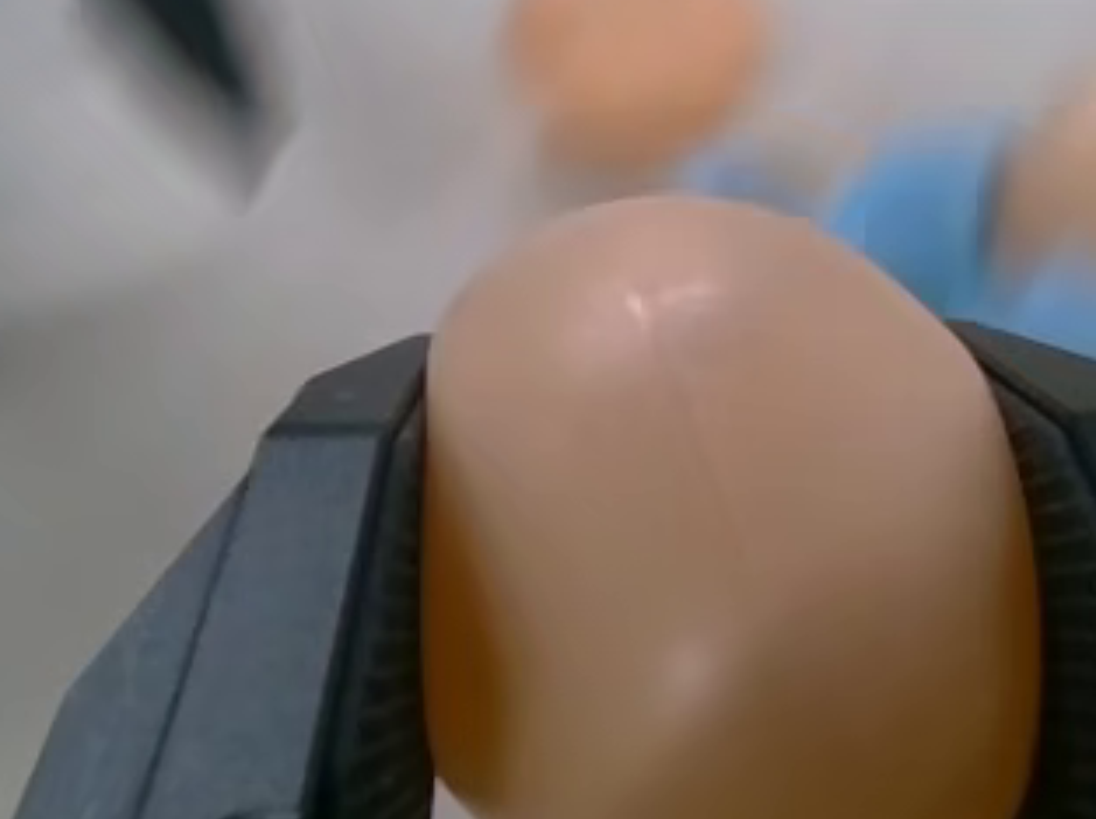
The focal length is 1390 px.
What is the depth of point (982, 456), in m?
0.078
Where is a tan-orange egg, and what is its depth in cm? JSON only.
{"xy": [730, 586], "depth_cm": 7.0}
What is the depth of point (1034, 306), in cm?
19.6
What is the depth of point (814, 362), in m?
0.078
